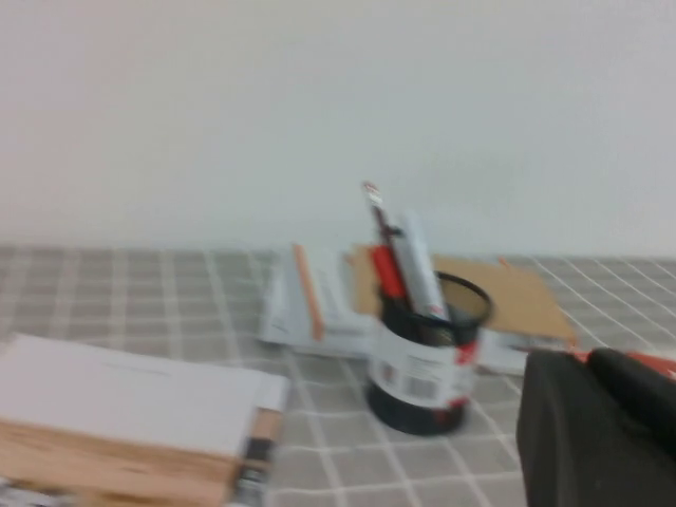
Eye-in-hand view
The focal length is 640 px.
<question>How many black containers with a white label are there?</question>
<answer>Just one.</answer>
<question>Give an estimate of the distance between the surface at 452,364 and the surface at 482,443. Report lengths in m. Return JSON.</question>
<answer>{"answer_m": 0.073}</answer>
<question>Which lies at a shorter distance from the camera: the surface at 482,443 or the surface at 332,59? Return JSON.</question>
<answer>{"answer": "surface at 482,443"}</answer>
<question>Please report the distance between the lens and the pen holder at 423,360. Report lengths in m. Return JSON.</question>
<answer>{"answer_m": 0.468}</answer>
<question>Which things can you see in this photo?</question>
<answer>There are a labelled black container, pen-like items, white sheets, brown cardboard-like pieces, a gridded surface and part of a dark gripper.</answer>
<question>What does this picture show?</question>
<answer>A blurry view of a tabletop with a grid pattern, where a black container with a white label holds pen-like items among papers and cardboard, in front of a pale wall.</answer>
